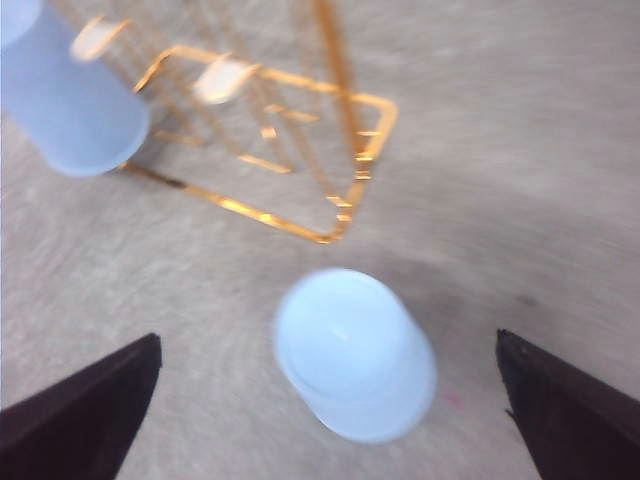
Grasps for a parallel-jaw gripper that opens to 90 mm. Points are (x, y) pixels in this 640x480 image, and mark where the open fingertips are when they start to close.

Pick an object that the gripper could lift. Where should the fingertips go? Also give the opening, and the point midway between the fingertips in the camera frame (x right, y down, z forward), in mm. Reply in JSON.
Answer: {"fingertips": [[283, 399], [416, 297]], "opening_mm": 79, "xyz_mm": [11, 52, 215]}

